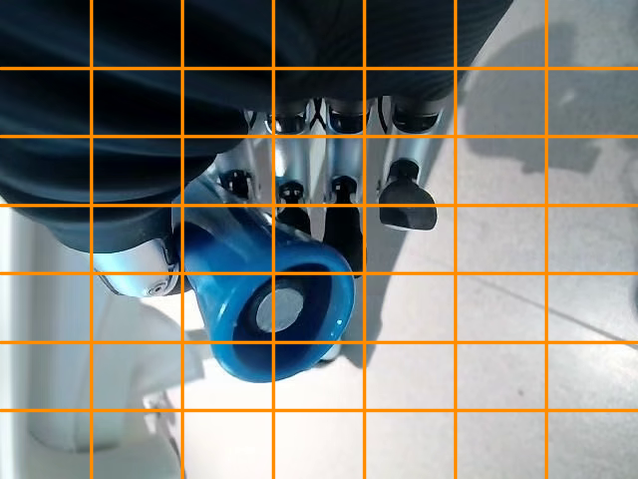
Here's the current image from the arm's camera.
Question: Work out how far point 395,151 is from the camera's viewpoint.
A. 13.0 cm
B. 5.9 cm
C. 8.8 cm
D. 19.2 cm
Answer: A. 13.0 cm

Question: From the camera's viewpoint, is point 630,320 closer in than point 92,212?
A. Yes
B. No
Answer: B. No

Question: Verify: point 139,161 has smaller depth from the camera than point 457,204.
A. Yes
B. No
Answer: A. Yes

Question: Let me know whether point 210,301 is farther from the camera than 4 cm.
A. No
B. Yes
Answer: B. Yes

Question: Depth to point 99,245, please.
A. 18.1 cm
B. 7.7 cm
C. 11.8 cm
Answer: B. 7.7 cm

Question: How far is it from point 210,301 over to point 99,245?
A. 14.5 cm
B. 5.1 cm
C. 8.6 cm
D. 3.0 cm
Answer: D. 3.0 cm

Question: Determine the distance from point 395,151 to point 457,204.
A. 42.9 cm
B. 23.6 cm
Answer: A. 42.9 cm

